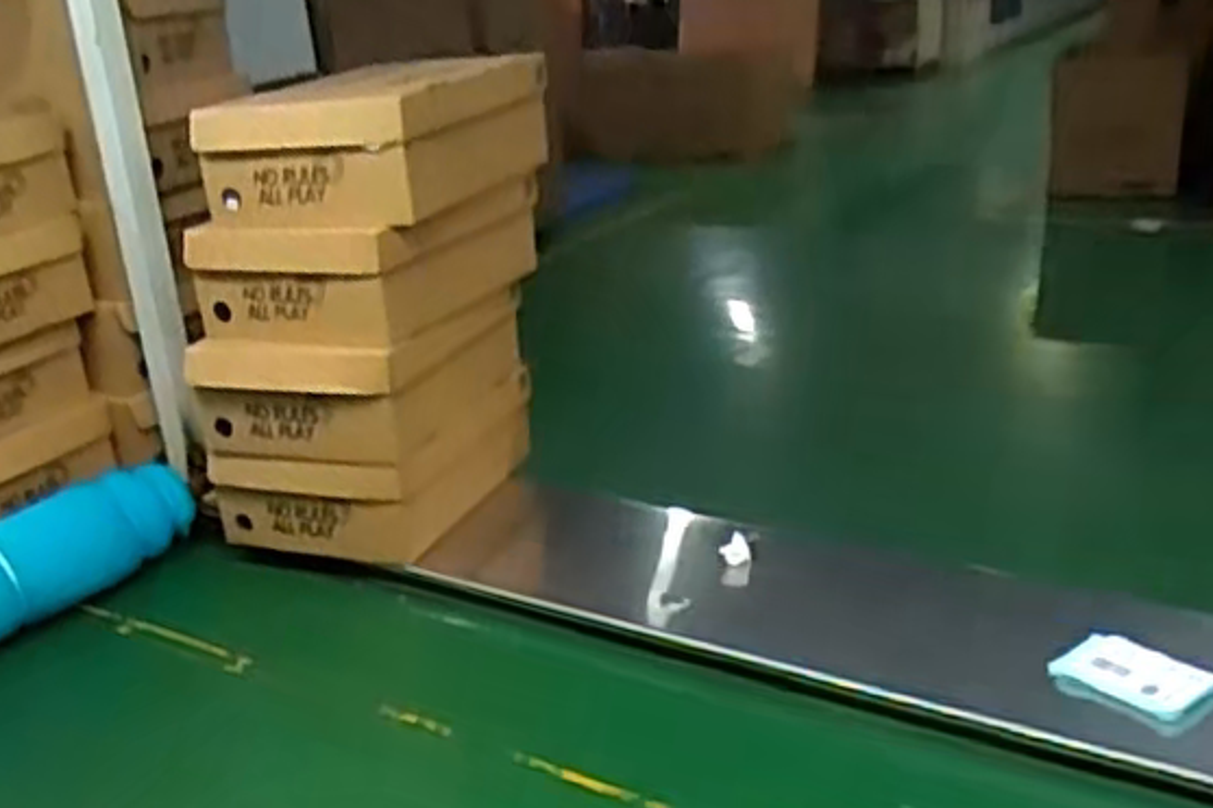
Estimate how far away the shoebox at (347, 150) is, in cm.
137.6
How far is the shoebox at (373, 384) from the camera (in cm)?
144.0
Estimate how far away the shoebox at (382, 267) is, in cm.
142.1
